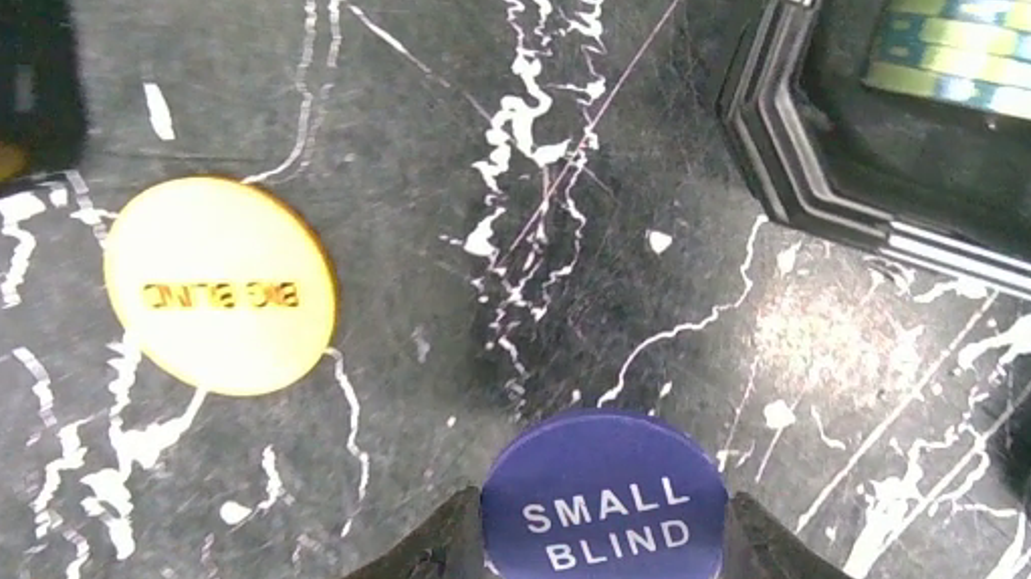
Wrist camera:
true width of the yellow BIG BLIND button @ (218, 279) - 5 cm
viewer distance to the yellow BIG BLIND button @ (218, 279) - 17 cm
